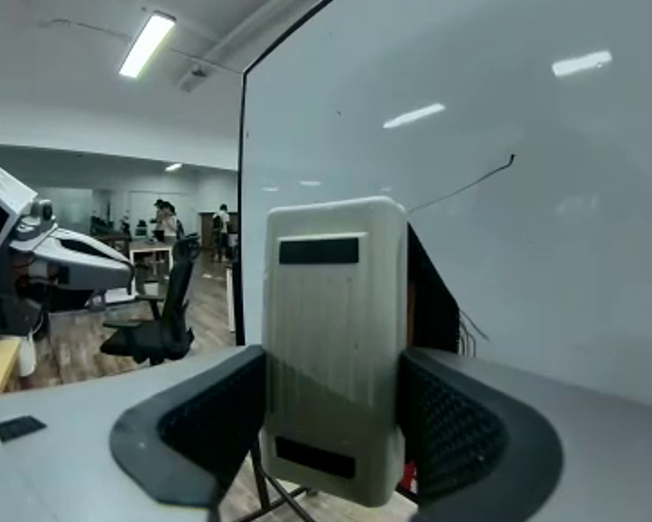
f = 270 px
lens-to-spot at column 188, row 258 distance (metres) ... 1.733
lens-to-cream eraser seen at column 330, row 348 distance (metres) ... 0.095
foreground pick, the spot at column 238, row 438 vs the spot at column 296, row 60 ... spot at column 238, row 438
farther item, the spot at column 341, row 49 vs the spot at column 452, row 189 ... spot at column 341, row 49
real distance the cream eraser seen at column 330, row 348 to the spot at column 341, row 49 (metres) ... 0.511
